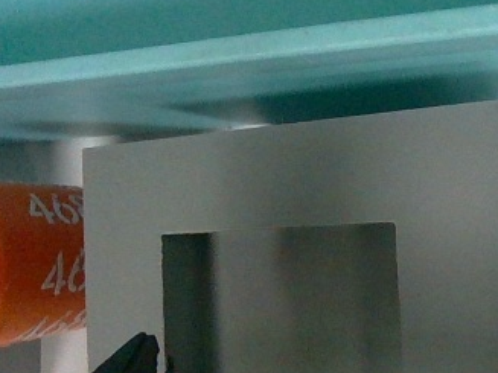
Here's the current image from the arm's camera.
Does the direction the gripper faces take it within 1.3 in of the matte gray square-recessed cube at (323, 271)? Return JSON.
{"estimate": true}
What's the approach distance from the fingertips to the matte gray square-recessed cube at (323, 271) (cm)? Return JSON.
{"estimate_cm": 3.2}
